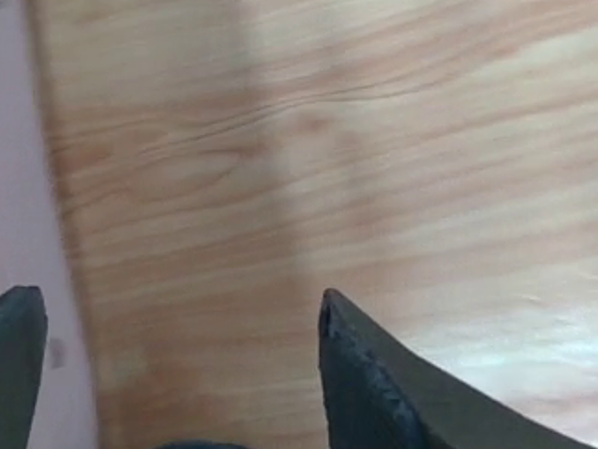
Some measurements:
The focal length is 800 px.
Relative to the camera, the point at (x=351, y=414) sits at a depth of 111 mm.
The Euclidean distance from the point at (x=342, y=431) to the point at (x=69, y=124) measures 220 mm.
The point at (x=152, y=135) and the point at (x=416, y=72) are 100 mm apart.
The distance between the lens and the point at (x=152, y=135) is 298 mm.
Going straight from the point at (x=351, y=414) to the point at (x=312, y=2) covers 212 mm.
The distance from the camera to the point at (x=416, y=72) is 288 mm.
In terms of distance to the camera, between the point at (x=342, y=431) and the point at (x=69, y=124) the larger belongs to the point at (x=69, y=124).
